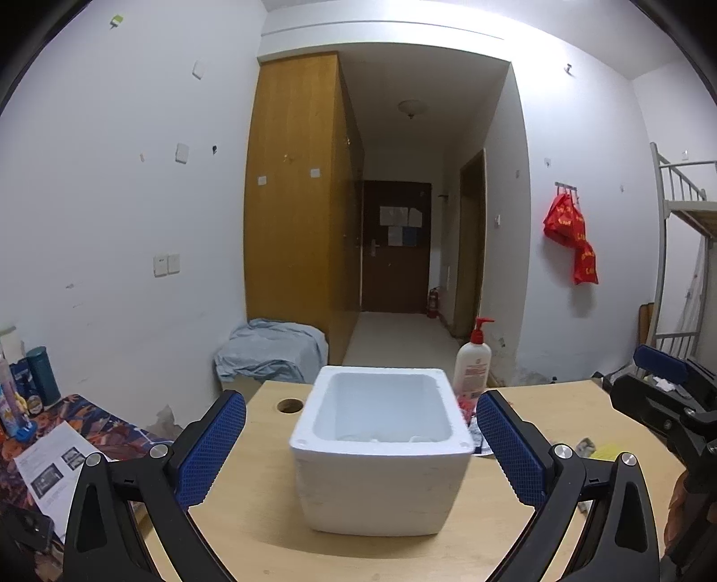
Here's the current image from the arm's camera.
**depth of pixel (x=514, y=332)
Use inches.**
66.7 in.

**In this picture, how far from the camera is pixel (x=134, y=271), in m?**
0.788 m.

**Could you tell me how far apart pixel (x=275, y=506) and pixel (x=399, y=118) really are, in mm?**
3412 mm.

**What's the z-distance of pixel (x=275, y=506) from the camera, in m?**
0.302 m.

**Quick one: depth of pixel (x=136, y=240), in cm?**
77.9 cm.

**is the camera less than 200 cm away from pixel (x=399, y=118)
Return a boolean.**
False

